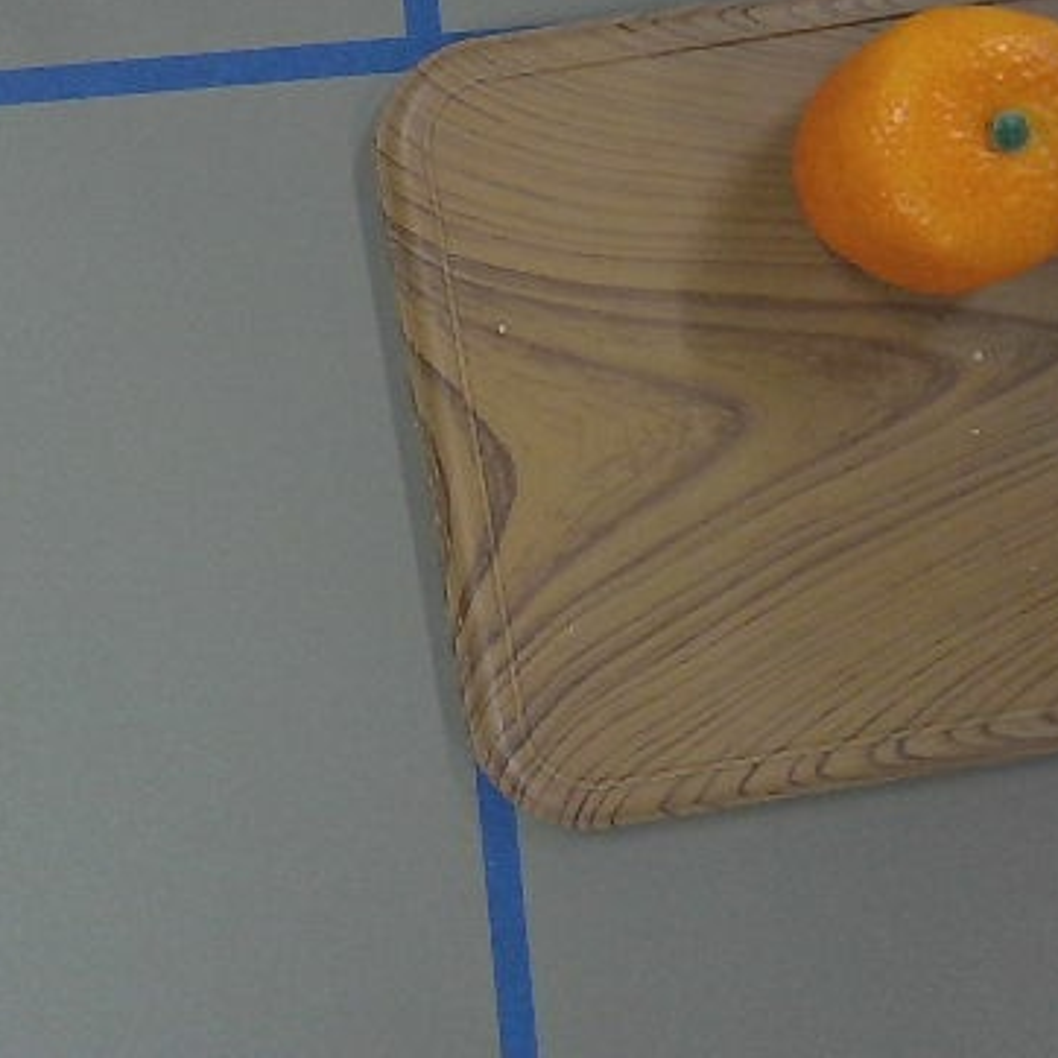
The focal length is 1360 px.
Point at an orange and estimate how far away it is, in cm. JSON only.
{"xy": [960, 147], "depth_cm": 32.4}
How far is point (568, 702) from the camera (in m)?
0.364
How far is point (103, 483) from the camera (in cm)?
37.8
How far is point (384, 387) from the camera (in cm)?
38.0
